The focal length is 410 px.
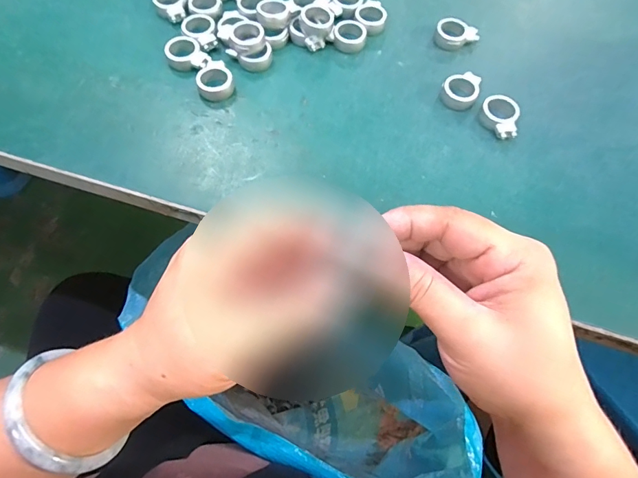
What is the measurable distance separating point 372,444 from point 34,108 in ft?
1.811

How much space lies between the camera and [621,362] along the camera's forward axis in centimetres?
47.2

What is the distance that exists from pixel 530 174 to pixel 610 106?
0.326ft

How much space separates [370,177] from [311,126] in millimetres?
58

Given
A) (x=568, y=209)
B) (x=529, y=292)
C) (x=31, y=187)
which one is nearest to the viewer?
(x=529, y=292)

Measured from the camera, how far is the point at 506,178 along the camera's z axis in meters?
0.272

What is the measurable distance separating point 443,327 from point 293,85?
8.44 inches

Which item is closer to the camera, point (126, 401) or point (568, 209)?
point (126, 401)

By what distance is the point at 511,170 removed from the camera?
276mm

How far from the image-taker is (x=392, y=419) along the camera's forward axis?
62.1 centimetres

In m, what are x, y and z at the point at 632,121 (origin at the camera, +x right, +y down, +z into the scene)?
(0.231, -0.087, 0.299)

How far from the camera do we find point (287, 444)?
0.336 m

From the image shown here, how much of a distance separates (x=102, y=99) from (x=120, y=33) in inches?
2.72

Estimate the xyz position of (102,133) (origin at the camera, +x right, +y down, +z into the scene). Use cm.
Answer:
(-14.7, -7.2, 27.6)

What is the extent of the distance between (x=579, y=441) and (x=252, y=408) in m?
0.584

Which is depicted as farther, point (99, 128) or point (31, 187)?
point (31, 187)

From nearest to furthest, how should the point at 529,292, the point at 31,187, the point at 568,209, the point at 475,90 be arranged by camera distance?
the point at 529,292, the point at 568,209, the point at 475,90, the point at 31,187

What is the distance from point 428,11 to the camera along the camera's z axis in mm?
347

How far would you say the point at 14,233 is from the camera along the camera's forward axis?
3.328 feet

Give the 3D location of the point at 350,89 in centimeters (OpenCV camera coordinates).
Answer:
(2.3, -11.2, 30.5)

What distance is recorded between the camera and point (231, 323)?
0.580 ft

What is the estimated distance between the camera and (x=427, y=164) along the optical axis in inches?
10.92

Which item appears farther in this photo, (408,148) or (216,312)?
(408,148)
